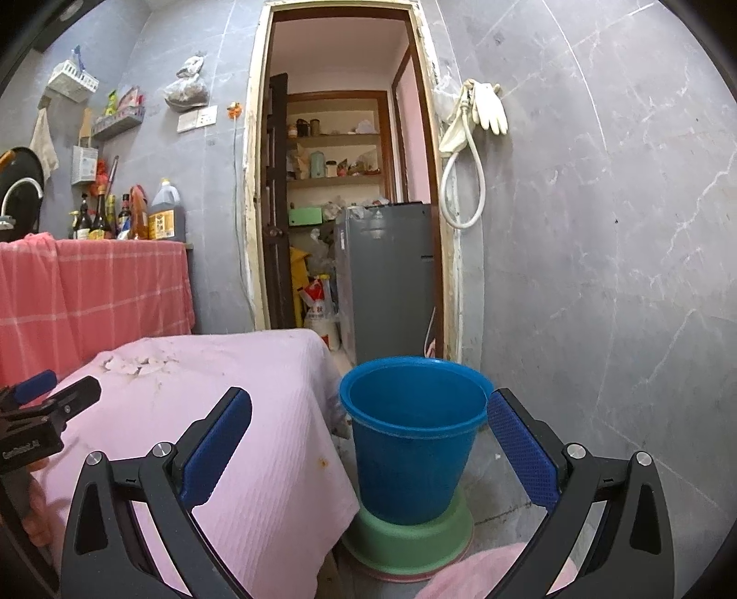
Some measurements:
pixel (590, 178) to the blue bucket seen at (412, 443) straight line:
25.2 inches
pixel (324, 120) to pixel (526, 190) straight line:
79.3 inches
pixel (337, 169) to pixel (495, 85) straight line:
64.3 inches
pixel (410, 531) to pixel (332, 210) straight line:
79.3 inches
